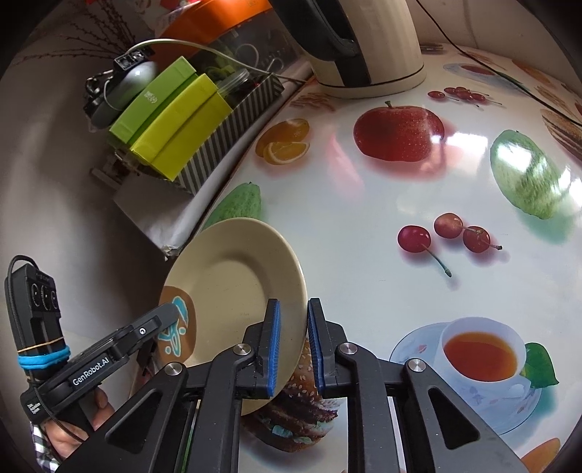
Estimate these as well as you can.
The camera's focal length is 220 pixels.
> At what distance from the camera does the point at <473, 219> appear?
Around 10.3 cm.
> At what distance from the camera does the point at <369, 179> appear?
Around 15.0 cm.
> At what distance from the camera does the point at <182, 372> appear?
Around 6.3 cm.
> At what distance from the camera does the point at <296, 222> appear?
Around 16.5 cm.
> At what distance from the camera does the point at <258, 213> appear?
Around 18.8 cm.
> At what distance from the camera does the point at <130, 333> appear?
Around 12.3 cm.
